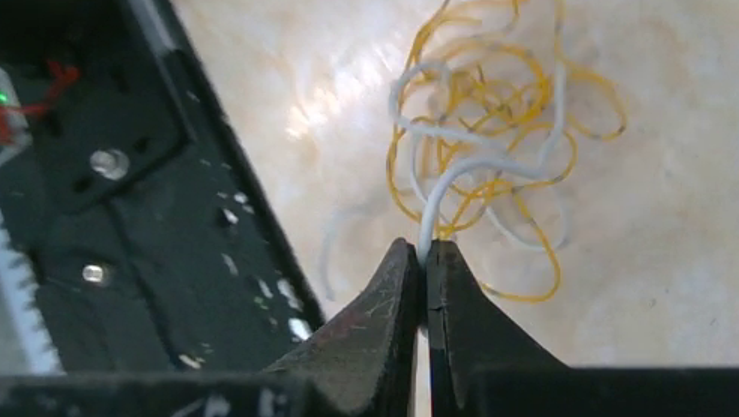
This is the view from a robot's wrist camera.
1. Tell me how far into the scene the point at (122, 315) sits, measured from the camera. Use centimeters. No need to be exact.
31 cm
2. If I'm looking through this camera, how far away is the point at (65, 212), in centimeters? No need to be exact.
32 cm
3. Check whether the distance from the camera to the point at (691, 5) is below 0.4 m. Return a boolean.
true
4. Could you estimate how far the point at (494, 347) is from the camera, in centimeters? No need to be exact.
8 cm
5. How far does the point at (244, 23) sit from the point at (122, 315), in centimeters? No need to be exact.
14 cm
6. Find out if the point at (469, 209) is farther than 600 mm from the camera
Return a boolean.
false
